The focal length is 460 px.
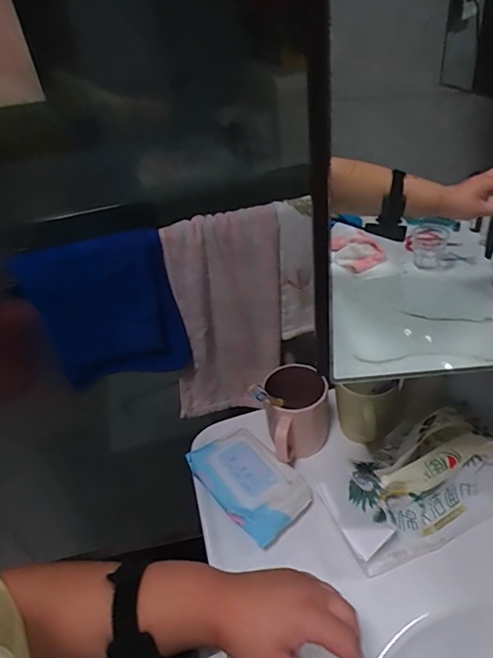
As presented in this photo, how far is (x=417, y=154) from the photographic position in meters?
1.229

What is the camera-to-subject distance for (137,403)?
1.779 meters

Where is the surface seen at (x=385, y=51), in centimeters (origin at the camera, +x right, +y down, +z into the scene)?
(32.0, -63.6, 106.5)

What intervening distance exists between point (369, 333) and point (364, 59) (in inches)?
25.73

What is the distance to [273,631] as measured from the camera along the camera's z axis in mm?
336

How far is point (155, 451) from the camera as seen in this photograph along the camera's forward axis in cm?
176.1

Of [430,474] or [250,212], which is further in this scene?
[250,212]

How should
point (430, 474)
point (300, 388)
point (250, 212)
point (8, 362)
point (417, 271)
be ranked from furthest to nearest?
point (8, 362) > point (417, 271) > point (300, 388) > point (250, 212) > point (430, 474)

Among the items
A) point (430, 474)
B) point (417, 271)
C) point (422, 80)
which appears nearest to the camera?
point (430, 474)

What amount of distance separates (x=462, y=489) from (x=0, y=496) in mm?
1756

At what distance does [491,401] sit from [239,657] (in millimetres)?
464

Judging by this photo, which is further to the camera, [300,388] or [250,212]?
[300,388]

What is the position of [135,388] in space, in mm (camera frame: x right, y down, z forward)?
(-419, 225, 1751)

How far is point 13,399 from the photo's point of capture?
168.9 cm

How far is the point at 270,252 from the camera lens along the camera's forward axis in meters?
0.579

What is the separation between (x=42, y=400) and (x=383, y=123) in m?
1.453

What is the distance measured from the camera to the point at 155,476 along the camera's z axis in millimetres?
1803

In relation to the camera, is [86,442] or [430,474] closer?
[430,474]

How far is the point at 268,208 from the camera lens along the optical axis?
0.563m

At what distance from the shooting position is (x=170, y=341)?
635 millimetres

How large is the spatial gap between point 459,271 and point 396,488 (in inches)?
24.61

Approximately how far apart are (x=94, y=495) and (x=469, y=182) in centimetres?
169.1

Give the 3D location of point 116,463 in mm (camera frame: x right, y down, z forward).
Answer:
(-496, 510, 1768)
